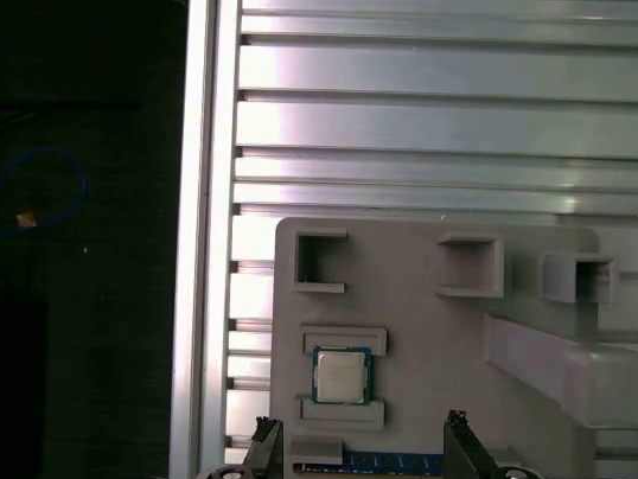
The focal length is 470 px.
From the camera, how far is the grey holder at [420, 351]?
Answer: ~308 mm
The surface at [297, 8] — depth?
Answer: ~332 mm
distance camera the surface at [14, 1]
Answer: ~1237 mm
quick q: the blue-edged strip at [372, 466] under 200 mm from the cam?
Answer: no
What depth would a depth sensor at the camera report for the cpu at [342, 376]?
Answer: ~296 mm
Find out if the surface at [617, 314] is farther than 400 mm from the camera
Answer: no
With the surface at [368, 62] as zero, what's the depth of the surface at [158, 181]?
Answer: ~867 mm
